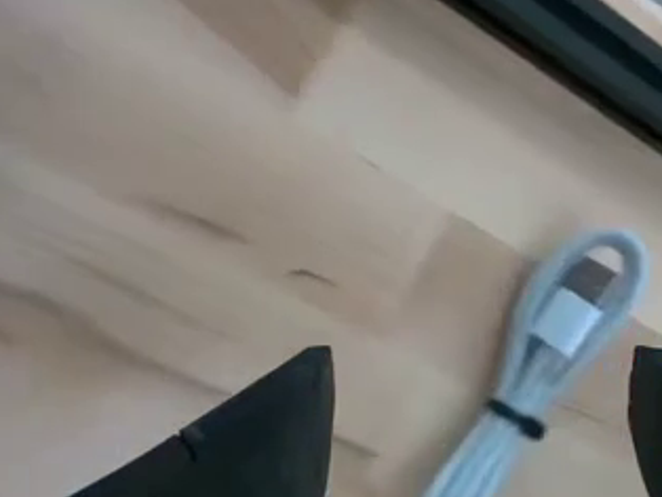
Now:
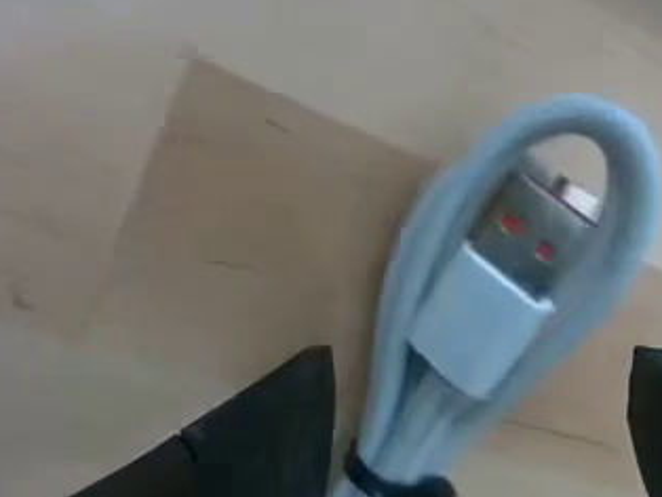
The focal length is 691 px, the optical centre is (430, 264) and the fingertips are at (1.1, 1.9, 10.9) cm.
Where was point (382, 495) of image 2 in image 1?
[509, 420]
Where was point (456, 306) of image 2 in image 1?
[557, 312]
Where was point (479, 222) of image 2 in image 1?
[566, 278]
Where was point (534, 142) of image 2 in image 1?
[586, 247]
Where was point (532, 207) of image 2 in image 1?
[584, 276]
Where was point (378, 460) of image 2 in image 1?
[510, 397]
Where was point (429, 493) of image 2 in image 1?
[533, 423]
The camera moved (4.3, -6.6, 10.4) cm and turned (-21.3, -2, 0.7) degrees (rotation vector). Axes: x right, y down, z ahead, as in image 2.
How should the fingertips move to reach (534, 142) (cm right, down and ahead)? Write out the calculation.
In image 1: (586, 247)
Lens distortion: small
Without the rotation = (586, 247) rotated by (21.3, 2, -0.7) degrees = (624, -29)
Shift in y = -29 - 142 = -171 px
Pixels from centre = -29 - 264 = -293 px
Depth = (focal length * move down - pixels from centre * move ahead) / shift = (691 * (-6.6) - (-293) * 10.4) / (-171) = (-4560.6 - (-3047.2)) / (-171) = -1513.4 / (-171) = 8.9 cm
Right of the camera = (x - centre x) * depth / focal length = (534 - 430) * 8.9 / 691 = 1.3 cm
Down from the camera = (y - centre y) * depth / focal length = (142 - 264) * 8.9 / 691 = -1.6 cm
Offset = (right, down, depth) - fingertips = (1.3, -1.6, 8.9) - (1.1, 1.9, 10.9) = (0.2, -3.5, -2.0) cm
Between the fingers? no
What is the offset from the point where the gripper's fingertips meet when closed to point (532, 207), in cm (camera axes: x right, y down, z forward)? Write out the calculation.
In image 1: (584, 276)
Lens distortion: small
Without the rotation = (584, 276) rotated by (21.3, 2, -0.7) degrees = (620, 5)
Shift in y = 5 - 207 = -202 px
Pixels from centre = 5 - 264 = -259 px
Depth = (focal length * move down - pixels from centre * move ahead) / shift = (691 * (-6.6) - (-259) * 10.4) / (-202) = (-4560.6 - (-2693.6)) / (-202) = -1867 / (-202) = 9.2 cm
Right of the camera = (x - centre x) * depth / focal length = (532 - 430) * 9.2 / 691 = 1.4 cm
Down from the camera = (y - centre y) * depth / focal length = (207 - 264) * 9.2 / 691 = -0.8 cm
Offset = (right, down, depth) - fingertips = (1.4, -0.8, 9.2) - (1.1, 1.9, 10.9) = (0.3, -2.7, -1.7) cm
Between the fingers? no
